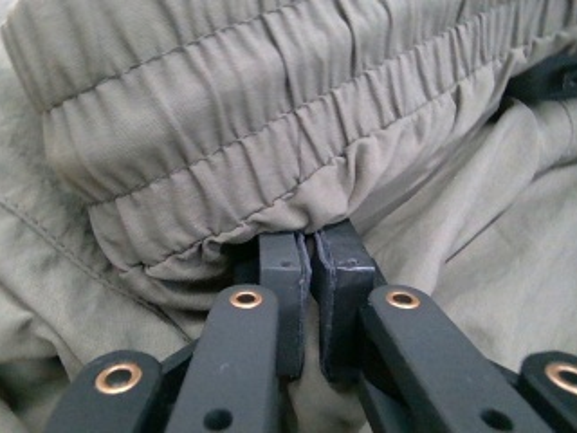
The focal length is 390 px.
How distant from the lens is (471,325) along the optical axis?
0.118 meters

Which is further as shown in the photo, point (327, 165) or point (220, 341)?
point (327, 165)

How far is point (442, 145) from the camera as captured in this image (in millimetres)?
121

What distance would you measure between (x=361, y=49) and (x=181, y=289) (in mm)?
70

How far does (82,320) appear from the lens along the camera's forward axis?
0.297ft

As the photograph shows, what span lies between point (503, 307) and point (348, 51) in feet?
0.304

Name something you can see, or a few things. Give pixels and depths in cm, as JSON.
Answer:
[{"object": "gathered waistband", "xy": [244, 154], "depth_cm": 8.4}]

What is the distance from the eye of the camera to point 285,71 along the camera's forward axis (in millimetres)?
91

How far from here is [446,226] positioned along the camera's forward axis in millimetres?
126

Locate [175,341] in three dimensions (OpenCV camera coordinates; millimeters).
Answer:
(-29, 32, 97)

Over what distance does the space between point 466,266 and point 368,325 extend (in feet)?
0.259

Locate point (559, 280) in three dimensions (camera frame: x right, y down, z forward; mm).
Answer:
(96, 23, 144)

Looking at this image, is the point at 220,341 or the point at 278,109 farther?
the point at 278,109

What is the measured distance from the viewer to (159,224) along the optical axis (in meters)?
0.084

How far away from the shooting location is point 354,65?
9.1 centimetres

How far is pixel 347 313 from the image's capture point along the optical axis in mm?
78

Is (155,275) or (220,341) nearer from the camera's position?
(220,341)

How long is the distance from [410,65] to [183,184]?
6.5cm
